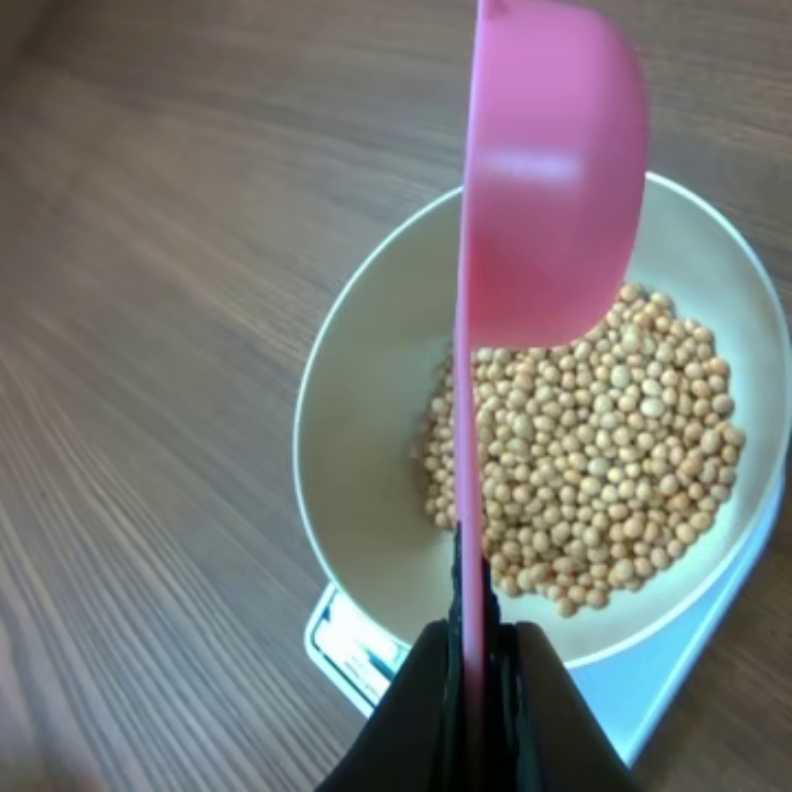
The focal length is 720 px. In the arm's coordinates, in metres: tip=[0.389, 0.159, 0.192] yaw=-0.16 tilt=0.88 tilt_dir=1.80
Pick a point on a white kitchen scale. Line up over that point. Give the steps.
White kitchen scale: pixel (632, 683)
Where the gripper would land: (707, 665)
Gap right in the image: about -0.023 m
Gap up in the image: about -0.006 m
Image right, in the arm's axes = (cos(yaw), sin(yaw)) = (cos(-0.16), sin(-0.16)) = (0.987, -0.159)
Image up, in the arm's axes = (-sin(yaw), cos(yaw)) = (0.159, 0.987)
Move = gap right * image right + gap up * image up = -0.023 * (0.987, -0.159) + (-0.006) * (0.159, 0.987) = (-0.024, -0.002) m
New position = tip + move = (0.389, 0.159) + (-0.024, -0.002) = (0.365, 0.157) m
Length of the move = sqrt((-0.024)^2 + (-0.002)^2) = 0.024 m
Lined up to begin with (within 0.02 m)? 0.024 >= 0.02, so no
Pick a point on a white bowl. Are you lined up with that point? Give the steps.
White bowl: pixel (383, 548)
Where the gripper would land: (707, 665)
Gap right in the image: about -0.101 m
Gap up in the image: about 0.039 m
Image right, in the arm's axes = (cos(yaw), sin(yaw)) = (cos(-0.16), sin(-0.16)) = (0.987, -0.159)
Image up, in the arm's axes = (-sin(yaw), cos(yaw)) = (0.159, 0.987)
Move = gap right * image right + gap up * image up = -0.101 * (0.987, -0.159) + 0.039 * (0.159, 0.987) = (-0.093, 0.055) m
New position = tip + move = (0.389, 0.159) + (-0.093, 0.055) = (0.296, 0.214) m
Length of the move = sqrt((-0.093)^2 + 0.055^2) = 0.108 m
Lined up (within 0.02 m)? 0.108 >= 0.02, so no
